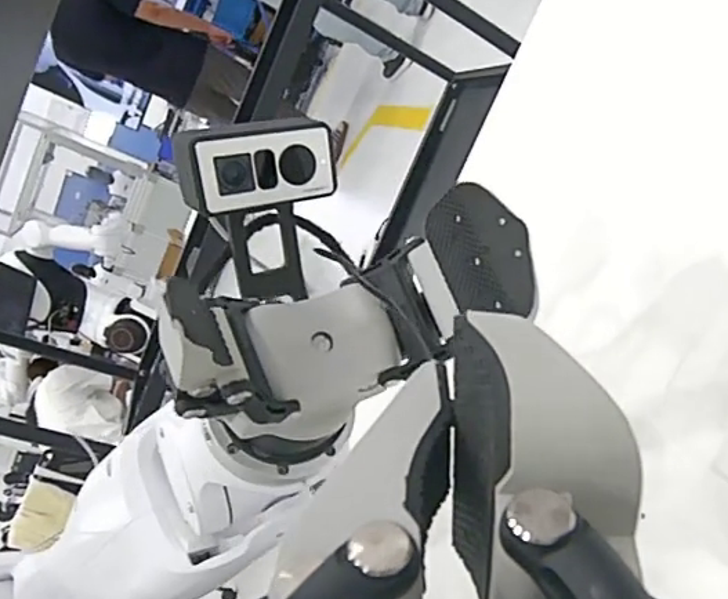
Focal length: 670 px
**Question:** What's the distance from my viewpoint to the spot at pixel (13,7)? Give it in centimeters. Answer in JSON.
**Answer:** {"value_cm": 82.1}

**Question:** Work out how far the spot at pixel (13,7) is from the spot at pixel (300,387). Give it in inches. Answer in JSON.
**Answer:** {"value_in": 30.4}

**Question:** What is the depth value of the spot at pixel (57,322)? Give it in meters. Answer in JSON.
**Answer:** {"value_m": 2.140}

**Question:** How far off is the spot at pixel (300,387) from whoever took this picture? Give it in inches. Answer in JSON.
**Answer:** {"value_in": 10.3}

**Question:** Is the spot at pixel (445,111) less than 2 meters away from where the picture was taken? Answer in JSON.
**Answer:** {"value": true}

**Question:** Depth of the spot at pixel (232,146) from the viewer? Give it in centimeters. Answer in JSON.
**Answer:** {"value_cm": 30.3}

